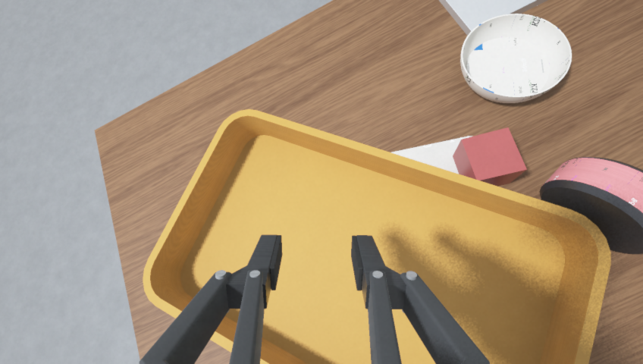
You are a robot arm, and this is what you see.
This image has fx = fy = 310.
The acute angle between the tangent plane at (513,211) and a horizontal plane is 90 deg.
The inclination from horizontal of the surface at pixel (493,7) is 0 deg.
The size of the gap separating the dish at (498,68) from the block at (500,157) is 1.7 inches.
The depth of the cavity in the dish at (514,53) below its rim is 1.0 inches.
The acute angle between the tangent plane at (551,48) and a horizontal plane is 67 deg.
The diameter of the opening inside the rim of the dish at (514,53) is 4.0 inches.
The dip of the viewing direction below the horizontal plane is 69 deg.
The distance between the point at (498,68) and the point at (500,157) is 5.1 inches.
